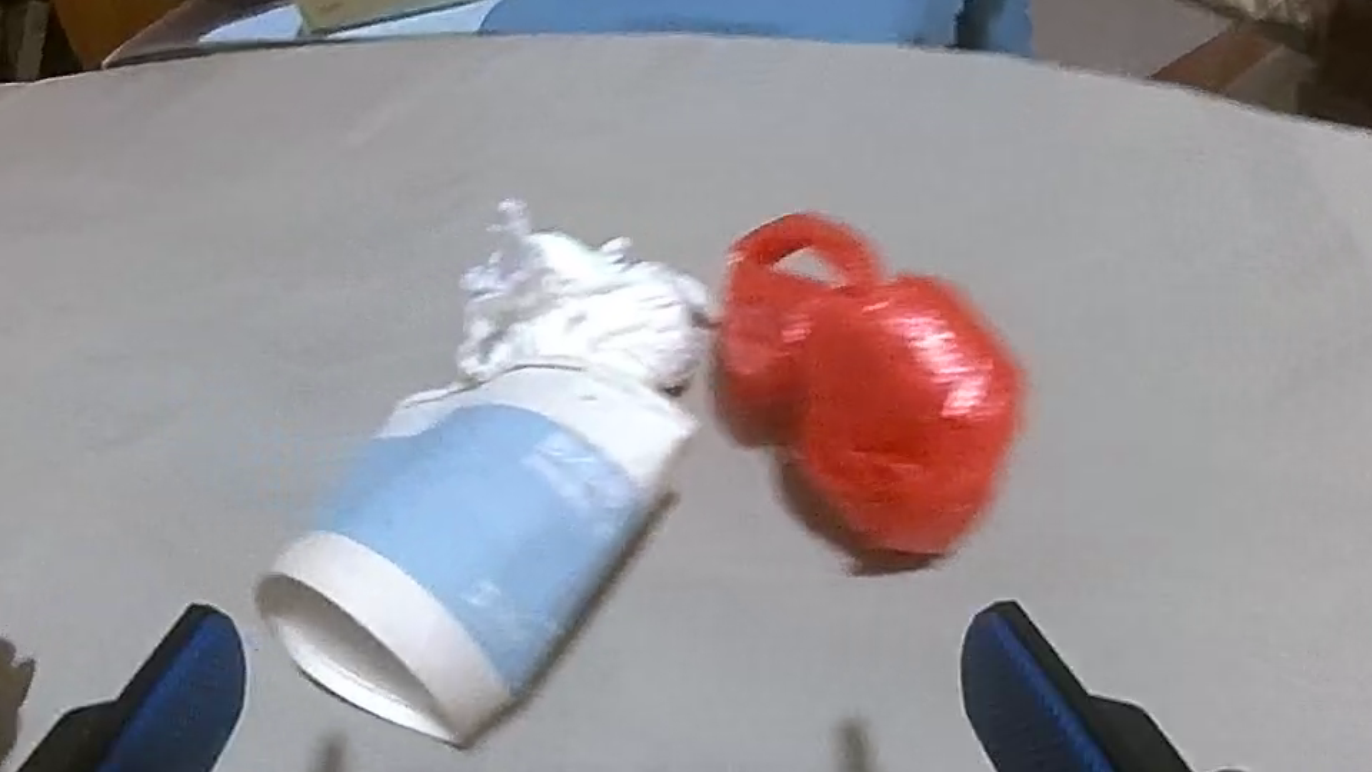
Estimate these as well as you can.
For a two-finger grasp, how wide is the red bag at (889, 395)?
About 4.9 cm.
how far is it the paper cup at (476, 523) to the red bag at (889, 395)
About 8.4 cm.
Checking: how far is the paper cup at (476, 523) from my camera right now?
About 15.6 cm.
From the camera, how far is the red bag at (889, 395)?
About 16.9 cm.
